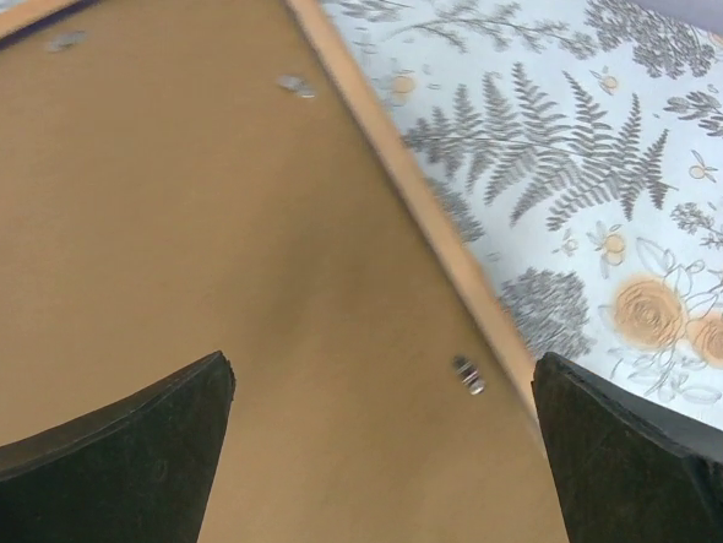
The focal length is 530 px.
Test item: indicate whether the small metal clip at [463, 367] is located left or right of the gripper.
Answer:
right
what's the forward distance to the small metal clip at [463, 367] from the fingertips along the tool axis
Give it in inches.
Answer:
2.9
